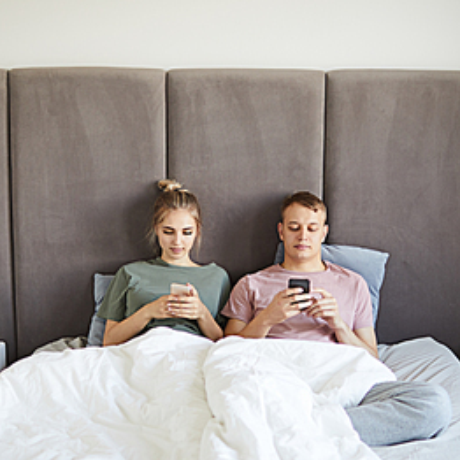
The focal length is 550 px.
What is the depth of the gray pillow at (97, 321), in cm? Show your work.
Endpoints: (104, 273), (92, 346)
Physical span ≈ 29.3 cm
Span in the image = sqrt((104 - 92)^2 + (346 - 273)^2) = 74 px
Distance = focal length * physical span / span in the image = 550 * 29.3 / 74 = 217.8 cm
